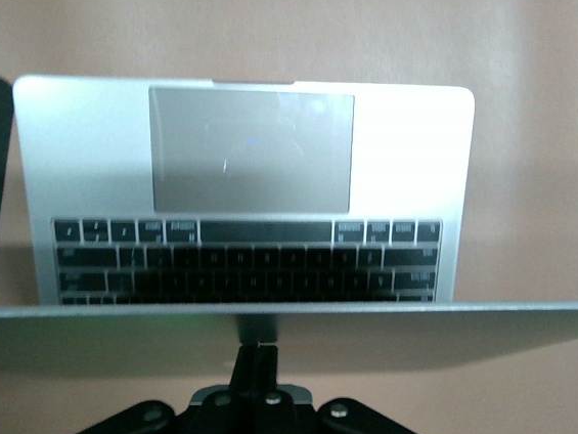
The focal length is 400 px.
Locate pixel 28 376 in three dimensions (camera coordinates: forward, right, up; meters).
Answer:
(0.293, -0.197, -0.120)

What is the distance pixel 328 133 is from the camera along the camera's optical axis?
0.887ft

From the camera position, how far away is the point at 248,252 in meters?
0.281

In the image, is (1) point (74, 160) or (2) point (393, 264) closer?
(1) point (74, 160)

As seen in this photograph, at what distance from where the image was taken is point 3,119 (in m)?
0.256

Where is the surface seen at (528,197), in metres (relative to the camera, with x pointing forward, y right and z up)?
(0.296, 0.178, 0.015)

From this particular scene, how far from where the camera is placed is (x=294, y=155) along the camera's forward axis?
0.271 m

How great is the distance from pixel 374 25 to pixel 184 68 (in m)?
0.129

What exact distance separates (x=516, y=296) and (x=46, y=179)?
0.355m

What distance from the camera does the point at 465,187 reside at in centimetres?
29.1

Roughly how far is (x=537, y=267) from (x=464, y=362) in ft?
0.310

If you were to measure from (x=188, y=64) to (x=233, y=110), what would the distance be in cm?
4.1

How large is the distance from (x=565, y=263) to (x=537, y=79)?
0.142m

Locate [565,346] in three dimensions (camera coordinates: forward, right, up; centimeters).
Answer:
(32.5, 22.6, -10.6)

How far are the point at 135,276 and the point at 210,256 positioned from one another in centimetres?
5.5

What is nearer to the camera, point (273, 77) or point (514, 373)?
point (273, 77)

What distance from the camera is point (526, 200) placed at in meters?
0.296

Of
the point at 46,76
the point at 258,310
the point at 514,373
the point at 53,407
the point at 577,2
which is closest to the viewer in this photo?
the point at 258,310

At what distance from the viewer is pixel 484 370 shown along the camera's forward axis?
32.3 cm

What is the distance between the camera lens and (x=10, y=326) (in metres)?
0.153

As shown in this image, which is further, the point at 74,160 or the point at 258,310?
the point at 74,160

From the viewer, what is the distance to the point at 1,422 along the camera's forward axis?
0.299 meters

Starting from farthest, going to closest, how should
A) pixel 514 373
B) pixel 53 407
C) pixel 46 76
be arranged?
pixel 514 373 > pixel 53 407 > pixel 46 76
